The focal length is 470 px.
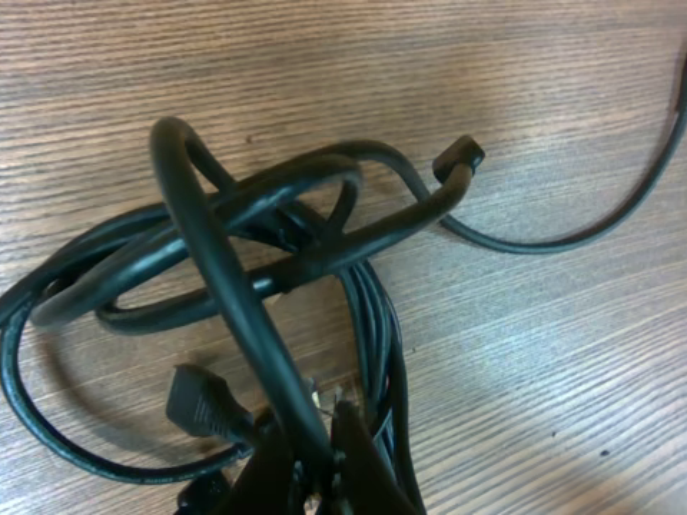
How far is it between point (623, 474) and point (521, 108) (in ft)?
0.850

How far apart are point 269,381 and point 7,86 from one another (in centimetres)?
13.4

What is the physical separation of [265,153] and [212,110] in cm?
2.4

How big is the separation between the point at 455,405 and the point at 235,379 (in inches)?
4.66

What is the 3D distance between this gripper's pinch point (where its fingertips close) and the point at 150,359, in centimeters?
10.2

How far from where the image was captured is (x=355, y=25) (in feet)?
0.596

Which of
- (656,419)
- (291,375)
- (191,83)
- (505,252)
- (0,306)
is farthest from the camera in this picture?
(656,419)

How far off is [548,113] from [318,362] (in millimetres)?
164

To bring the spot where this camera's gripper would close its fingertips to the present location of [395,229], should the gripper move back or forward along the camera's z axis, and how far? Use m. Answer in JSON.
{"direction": "forward", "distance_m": 0.022}

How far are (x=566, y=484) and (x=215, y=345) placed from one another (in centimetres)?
24.5

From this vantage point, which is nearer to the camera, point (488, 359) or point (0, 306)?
point (0, 306)

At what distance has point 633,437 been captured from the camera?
315mm

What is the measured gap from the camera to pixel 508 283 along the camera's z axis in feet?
0.791

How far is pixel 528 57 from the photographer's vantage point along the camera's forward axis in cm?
22.0

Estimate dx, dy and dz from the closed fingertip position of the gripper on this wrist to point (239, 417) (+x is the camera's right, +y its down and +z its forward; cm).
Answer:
(-3.3, 2.5, 7.5)

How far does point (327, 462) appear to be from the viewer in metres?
0.074

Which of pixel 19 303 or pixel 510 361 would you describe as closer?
pixel 19 303

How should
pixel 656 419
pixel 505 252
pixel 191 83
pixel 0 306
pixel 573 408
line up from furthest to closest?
pixel 656 419, pixel 573 408, pixel 505 252, pixel 191 83, pixel 0 306

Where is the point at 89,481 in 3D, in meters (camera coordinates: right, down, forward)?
(-0.096, 0.085, 0.170)

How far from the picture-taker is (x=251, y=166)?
0.174 meters

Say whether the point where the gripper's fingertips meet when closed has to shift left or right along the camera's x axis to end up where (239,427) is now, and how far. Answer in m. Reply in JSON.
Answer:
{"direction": "left", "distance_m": 0.033}

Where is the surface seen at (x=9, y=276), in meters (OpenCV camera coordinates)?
(-0.110, 0.006, 0.147)

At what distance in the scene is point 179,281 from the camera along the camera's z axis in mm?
172

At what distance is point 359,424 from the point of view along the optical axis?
0.261ft

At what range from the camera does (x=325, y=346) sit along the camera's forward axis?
202 mm

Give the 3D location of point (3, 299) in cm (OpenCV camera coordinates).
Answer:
(-10.4, 1.3, 13.7)
